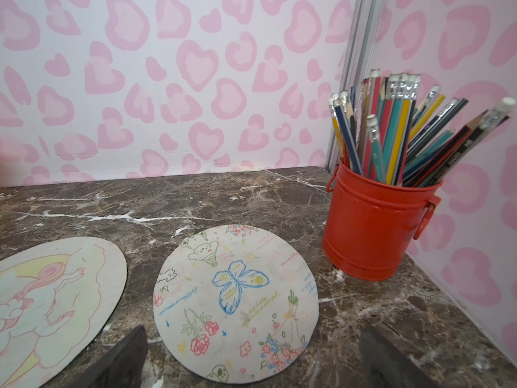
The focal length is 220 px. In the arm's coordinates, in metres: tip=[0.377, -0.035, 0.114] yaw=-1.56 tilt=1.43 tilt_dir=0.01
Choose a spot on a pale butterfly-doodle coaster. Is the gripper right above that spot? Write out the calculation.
Pale butterfly-doodle coaster: at (235, 296)
Where the gripper would land: below the image
Offset right in the image ~ -0.024 m
Offset up in the image ~ 0.083 m
Image right, in the arm's axes = (cos(yaw), sin(yaw)) = (cos(-1.56), sin(-1.56)) = (0.011, -1.000)
Image up, in the arm's axes = (-sin(yaw), cos(yaw)) = (1.000, 0.011)
Move = offset right * image right + offset up * image up = -0.024 * (0.011, -1.000) + 0.083 * (1.000, 0.011) = (0.083, 0.025) m
Target = tip + move = (0.377, -0.035) + (0.083, 0.025) = (0.460, -0.010) m
Length of the move = sqrt(0.083**2 + 0.025**2) = 0.087 m
Lined up (within 0.02 m)? 0.087 >= 0.02, so no
